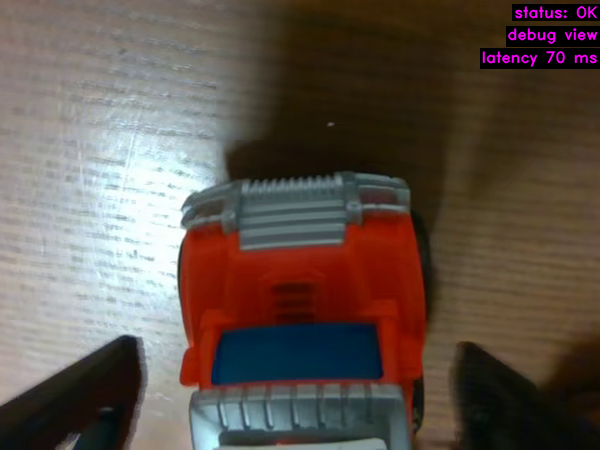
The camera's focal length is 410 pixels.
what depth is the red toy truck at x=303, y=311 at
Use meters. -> 0.083 m
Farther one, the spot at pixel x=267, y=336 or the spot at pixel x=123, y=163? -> the spot at pixel x=123, y=163
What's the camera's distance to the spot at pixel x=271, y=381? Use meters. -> 0.070 m
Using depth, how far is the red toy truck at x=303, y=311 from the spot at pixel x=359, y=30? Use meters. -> 0.068 m
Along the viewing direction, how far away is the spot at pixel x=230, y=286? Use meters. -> 0.084 m
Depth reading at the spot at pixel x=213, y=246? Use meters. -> 0.087 m
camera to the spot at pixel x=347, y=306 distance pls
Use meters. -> 0.082 m
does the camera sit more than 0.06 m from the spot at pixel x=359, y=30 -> yes
